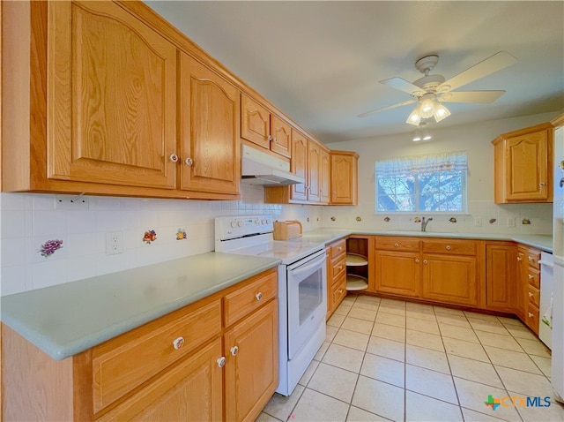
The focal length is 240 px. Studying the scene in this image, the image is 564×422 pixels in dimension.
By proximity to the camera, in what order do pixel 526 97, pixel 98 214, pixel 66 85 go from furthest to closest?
pixel 526 97
pixel 98 214
pixel 66 85

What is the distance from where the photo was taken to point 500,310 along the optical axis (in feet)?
8.32

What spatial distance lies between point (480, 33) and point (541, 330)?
238 cm

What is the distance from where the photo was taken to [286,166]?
2232 millimetres

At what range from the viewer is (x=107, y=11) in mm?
884

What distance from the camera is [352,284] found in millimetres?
3219

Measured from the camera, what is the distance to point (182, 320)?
2.85ft

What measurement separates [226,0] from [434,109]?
1658 millimetres

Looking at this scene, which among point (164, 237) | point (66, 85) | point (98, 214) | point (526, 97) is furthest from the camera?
point (526, 97)

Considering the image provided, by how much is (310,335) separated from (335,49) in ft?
6.78

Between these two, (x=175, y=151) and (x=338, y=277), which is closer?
(x=175, y=151)

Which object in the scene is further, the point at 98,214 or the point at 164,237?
the point at 164,237

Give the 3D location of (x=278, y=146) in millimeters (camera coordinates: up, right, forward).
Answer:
(571, -28, 2109)

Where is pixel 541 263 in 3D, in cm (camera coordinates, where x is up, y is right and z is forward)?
(-42, 208, 189)

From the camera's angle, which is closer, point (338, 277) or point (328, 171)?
point (338, 277)

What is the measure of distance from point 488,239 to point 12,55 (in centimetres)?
371

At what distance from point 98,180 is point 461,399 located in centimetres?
230

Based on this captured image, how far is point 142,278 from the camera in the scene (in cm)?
111

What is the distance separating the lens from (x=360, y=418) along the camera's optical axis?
1358mm

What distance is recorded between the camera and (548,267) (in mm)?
1824

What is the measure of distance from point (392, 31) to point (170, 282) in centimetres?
189

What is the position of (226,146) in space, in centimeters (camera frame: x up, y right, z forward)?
(40, -34, 147)

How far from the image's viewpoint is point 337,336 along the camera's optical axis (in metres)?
2.21
